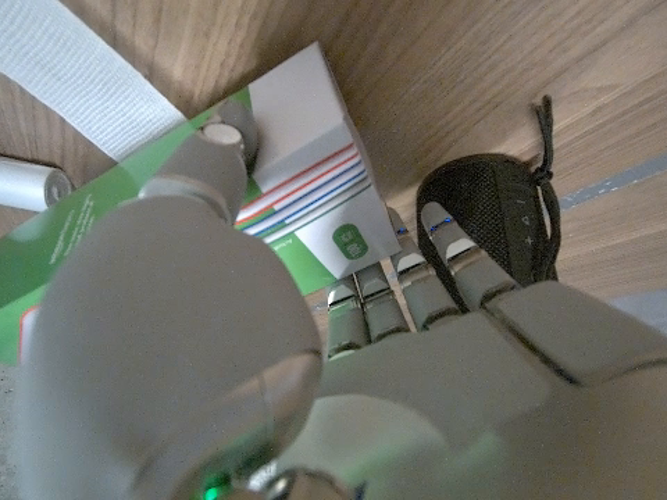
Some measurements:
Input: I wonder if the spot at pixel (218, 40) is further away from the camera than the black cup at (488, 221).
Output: no
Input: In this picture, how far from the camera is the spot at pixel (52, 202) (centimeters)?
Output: 23.2 cm
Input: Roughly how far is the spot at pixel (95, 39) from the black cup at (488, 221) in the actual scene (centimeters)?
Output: 21.3 cm
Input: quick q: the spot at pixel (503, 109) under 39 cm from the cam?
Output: yes
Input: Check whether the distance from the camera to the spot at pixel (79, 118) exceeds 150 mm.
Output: yes
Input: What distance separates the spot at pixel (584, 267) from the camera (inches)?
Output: 12.3 in
